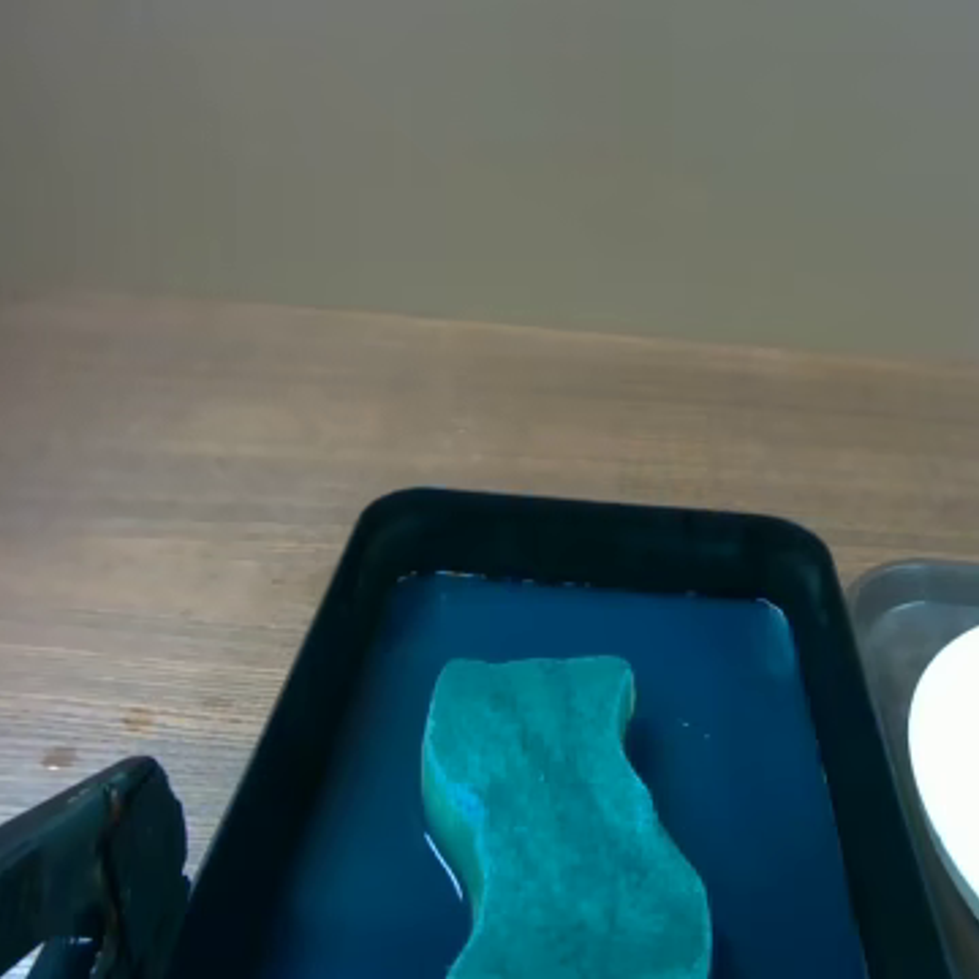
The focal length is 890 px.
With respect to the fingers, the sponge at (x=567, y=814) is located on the left.
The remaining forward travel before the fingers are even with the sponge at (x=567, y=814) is 4 inches.
